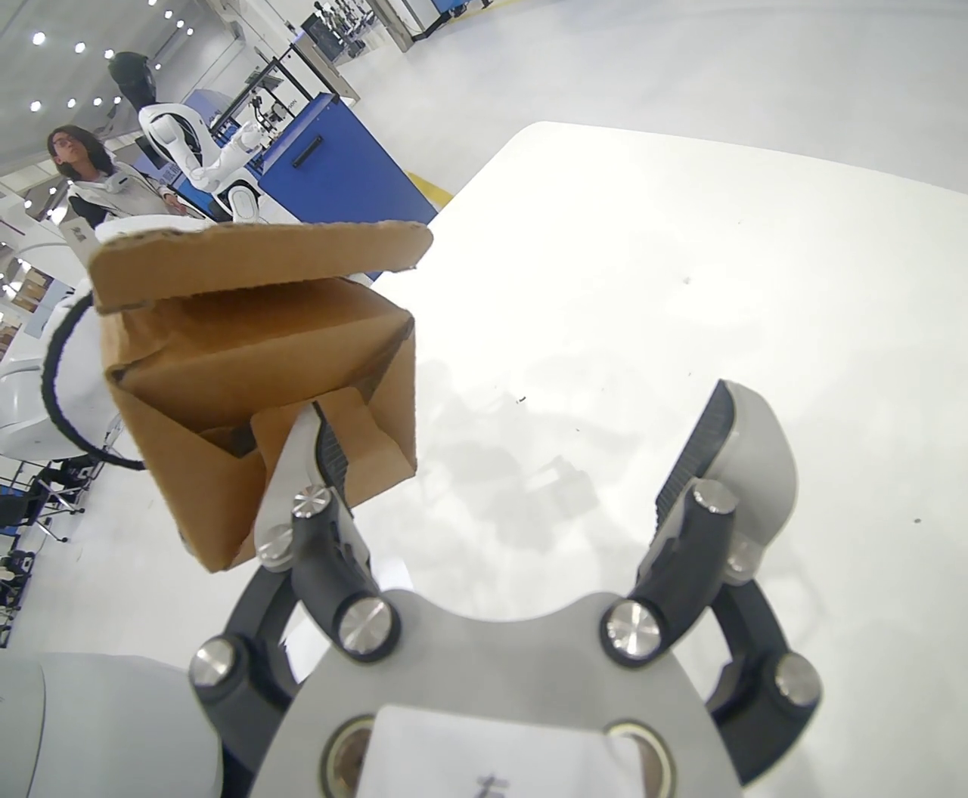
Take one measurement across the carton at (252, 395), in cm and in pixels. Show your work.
Real size ≈ 9.0 cm
Edges: (116, 406), (415, 383)
Apparent size = √((415 − 116)² + (406 − 383)²) = 300 px
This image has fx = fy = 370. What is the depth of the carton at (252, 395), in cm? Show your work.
Distance = focal length × real size ÷ apparent size = 370 × 9.0 ÷ 300 = 11.1 cm
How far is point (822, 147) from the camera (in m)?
1.133
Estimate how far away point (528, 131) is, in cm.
67.7
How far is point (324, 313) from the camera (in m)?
0.117
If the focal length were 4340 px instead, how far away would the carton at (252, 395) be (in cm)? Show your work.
Distance = focal length × real size ÷ apparent size = 4340 × 9.0 ÷ 300 = 130.2 cm
